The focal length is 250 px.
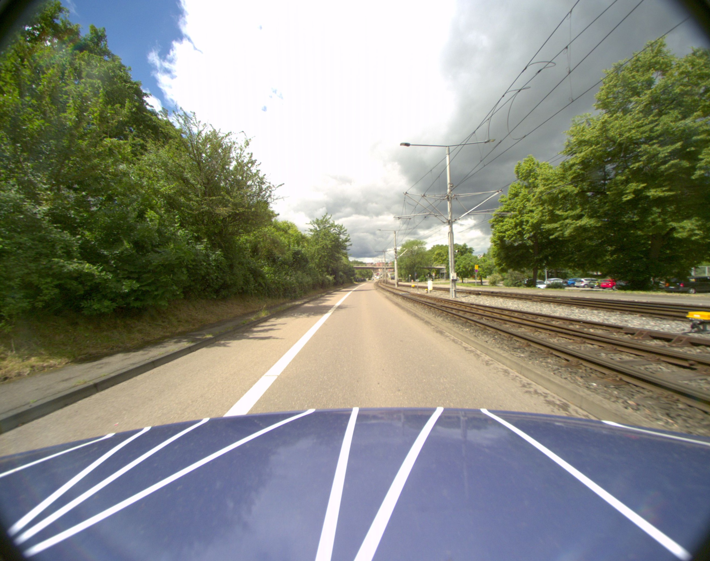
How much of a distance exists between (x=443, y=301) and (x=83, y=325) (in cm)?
1516

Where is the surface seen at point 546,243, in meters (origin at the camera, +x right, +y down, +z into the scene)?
(21.01, -4.39, 27.52)

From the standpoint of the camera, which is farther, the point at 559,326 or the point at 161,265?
the point at 559,326

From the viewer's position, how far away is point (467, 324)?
8327 millimetres

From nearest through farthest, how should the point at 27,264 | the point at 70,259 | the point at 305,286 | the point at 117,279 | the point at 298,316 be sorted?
1. the point at 27,264
2. the point at 70,259
3. the point at 117,279
4. the point at 298,316
5. the point at 305,286

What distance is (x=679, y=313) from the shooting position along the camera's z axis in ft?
26.5

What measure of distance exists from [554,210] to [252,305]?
847 inches

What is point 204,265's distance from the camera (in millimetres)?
9873

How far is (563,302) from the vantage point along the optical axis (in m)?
11.8

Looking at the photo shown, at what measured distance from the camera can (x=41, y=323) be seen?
5401 millimetres

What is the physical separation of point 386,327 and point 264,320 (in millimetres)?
5029

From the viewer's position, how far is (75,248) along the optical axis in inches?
216

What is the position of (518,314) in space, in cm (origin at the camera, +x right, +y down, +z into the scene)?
(601, 117, 922)

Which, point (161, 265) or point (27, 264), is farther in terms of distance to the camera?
point (161, 265)

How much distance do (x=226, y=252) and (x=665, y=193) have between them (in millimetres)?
22020

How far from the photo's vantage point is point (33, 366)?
4.43m

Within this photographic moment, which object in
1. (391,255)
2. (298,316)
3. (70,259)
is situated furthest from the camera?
(391,255)

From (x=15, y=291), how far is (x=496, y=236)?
32.6 metres

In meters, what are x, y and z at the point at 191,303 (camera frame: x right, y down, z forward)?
(-6.56, 0.81, 9.91)

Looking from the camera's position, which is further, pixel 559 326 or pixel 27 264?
pixel 559 326

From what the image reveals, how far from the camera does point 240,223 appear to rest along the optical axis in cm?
1162

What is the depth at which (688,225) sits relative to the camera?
1283 cm

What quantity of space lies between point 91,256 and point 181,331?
9.55 ft
